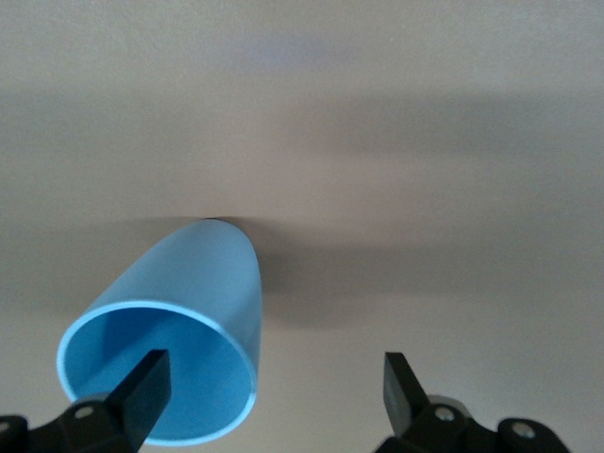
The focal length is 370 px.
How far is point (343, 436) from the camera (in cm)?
31.6
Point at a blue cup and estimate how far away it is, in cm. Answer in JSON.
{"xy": [187, 299], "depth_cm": 13.5}
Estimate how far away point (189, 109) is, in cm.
20.2
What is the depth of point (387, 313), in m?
0.26
